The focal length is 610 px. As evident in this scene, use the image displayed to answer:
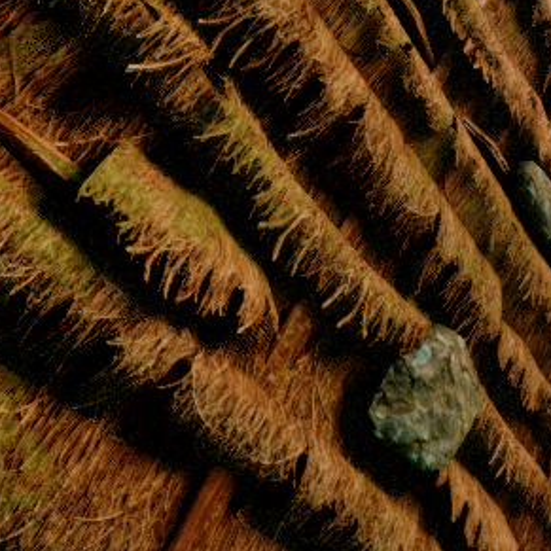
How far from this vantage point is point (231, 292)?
323 cm

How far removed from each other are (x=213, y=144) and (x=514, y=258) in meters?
2.83

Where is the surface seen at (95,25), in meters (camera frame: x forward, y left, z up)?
(2.73, 0.73, 1.05)

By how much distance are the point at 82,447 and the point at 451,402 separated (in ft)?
7.39

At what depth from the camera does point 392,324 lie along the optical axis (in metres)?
3.71

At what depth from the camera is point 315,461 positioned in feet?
10.5

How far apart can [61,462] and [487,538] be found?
2.86 meters

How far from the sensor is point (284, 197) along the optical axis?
3279 mm

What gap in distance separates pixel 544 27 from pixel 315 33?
3353 mm

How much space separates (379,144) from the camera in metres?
3.78

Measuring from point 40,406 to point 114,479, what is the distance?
44 centimetres

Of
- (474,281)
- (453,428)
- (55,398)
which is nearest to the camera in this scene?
(55,398)

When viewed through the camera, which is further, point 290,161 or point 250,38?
point 290,161

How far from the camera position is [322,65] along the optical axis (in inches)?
139

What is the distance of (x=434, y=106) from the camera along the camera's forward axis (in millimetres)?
4170

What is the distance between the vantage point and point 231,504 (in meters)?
3.07

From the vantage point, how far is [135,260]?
280 cm

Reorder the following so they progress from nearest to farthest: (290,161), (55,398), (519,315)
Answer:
(55,398)
(290,161)
(519,315)

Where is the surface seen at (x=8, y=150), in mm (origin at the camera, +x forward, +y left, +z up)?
(2568, 1001, 483)

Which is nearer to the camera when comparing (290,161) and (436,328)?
(290,161)

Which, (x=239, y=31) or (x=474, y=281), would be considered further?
(x=474, y=281)

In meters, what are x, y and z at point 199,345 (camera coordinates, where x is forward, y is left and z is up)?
(2.91, 0.33, -0.32)

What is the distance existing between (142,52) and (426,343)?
2.32 m
